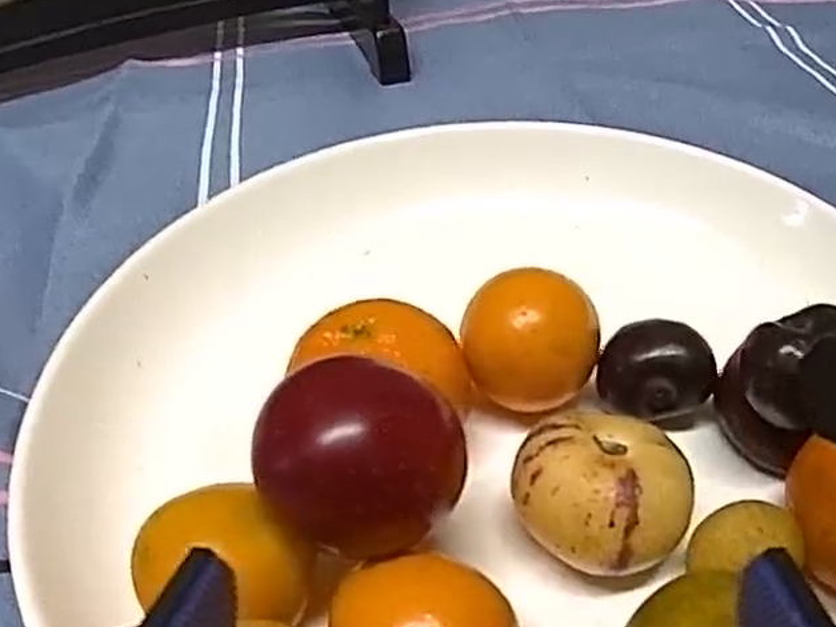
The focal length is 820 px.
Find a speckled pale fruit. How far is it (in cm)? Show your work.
Location: (599, 484)
Opposite edges: (512, 494), (692, 494)
Apparent size = 692 − 512 = 180 px
Real size ≈ 3.9 cm
Depth = focal length × real size / apparent size = 820 × 3.9 / 180 = 17.8 cm
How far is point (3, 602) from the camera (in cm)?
17.6
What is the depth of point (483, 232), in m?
0.28
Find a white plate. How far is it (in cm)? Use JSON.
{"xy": [147, 400], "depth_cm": 21.6}
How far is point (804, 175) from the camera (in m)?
0.32
